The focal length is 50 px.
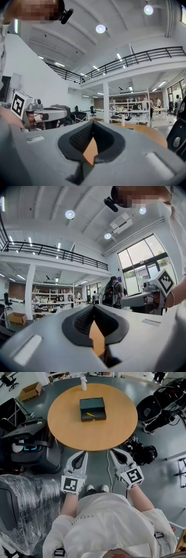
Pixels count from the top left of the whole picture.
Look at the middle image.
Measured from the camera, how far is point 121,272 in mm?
3992

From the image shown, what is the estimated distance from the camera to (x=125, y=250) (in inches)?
155.15

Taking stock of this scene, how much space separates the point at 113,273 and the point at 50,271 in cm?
473.0

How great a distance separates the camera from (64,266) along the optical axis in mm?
2480

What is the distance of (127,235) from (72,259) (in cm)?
457.2

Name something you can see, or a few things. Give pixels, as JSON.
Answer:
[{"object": "backpack", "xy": [113, 291]}]

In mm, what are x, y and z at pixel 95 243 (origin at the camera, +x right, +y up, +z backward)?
(248, 3384, -4622)

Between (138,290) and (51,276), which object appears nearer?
(138,290)

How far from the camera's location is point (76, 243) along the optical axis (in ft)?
11.734

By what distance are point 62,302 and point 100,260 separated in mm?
4288

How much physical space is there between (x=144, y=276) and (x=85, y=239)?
5.289 metres

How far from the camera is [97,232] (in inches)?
141.72

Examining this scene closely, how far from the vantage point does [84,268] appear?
3.193 meters

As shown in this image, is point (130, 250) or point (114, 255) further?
point (114, 255)

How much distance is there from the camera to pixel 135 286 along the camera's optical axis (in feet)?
10.652

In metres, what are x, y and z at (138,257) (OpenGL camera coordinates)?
(3.305, 1.568, -3.129)

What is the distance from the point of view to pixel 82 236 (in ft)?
12.601
